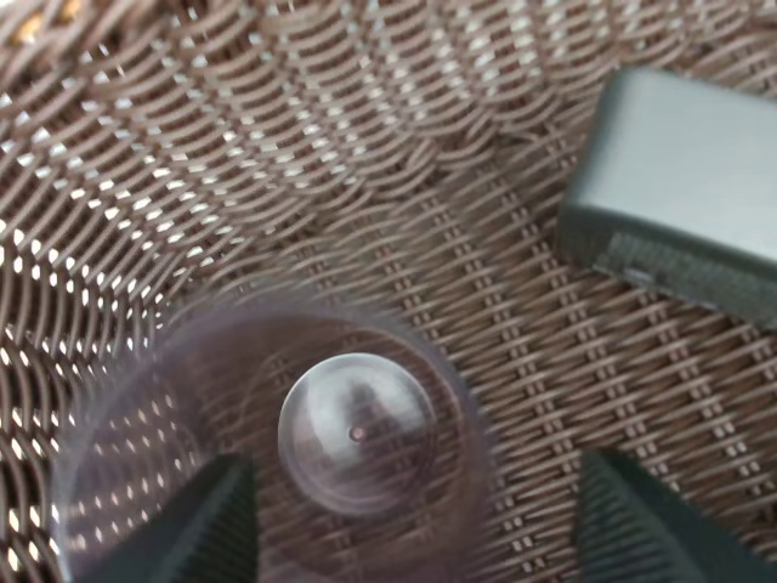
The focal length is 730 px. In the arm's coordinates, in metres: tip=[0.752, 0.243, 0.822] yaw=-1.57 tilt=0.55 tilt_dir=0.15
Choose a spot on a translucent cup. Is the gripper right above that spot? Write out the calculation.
Translucent cup: at (352, 425)
Going straight down, the gripper lands at: (434, 446)
Offset right in the picture ≈ -0.024 m
Offset up in the picture ≈ 0.006 m
Picture right, in the arm's axes = (cos(yaw), sin(yaw)) = (cos(-1.57), sin(-1.57)) = (0.001, -1.000)
Picture up, in the arm's axes = (-sin(yaw), cos(yaw)) = (1.000, 0.001)
Move = offset right × picture right + offset up × picture up = -0.024 × (0.001, -1.000) + 0.006 × (1.000, 0.001) = (0.006, 0.024) m
Goal = tip + move = (0.752, 0.243) + (0.006, 0.024) = (0.758, 0.267) m
Length of the move = √(0.006² + 0.024²) = 0.025 m
Lined up (within 0.02 m)? 0.025 ≥ 0.02, so no
